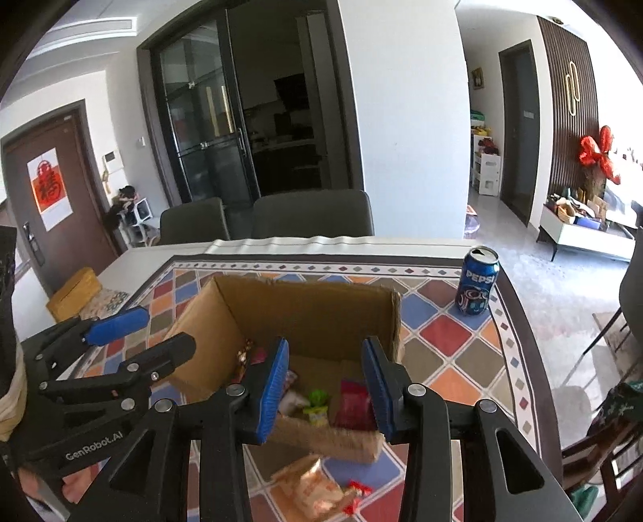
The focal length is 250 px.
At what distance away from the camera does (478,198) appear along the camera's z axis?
2.682 metres

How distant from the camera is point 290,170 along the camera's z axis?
3201mm

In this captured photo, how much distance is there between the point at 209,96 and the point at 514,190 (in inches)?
132.69

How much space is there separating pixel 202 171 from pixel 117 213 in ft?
3.031

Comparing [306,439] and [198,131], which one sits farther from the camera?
[198,131]

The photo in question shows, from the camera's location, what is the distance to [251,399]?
0.245 feet

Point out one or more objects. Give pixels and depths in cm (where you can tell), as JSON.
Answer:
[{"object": "red packet", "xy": [354, 406]}, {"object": "cardboard box", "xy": [306, 309], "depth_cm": 28.4}, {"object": "patterned tablecloth", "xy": [442, 333], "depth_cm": 35.5}]

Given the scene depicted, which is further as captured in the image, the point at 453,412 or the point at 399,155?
the point at 399,155

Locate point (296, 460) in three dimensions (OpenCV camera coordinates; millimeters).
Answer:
(-34, 218, 233)

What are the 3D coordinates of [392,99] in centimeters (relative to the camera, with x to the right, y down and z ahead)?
(32.8, -86.8, 95.4)

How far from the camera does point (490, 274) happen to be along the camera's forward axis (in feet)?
1.025

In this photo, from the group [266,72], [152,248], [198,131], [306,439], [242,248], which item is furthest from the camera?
[266,72]

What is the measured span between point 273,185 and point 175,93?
7.286ft

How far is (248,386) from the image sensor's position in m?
0.082

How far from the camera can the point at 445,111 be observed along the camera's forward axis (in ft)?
3.008

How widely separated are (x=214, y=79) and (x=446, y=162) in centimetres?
152.8

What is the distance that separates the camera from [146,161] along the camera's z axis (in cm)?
146.6

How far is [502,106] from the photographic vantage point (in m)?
1.947
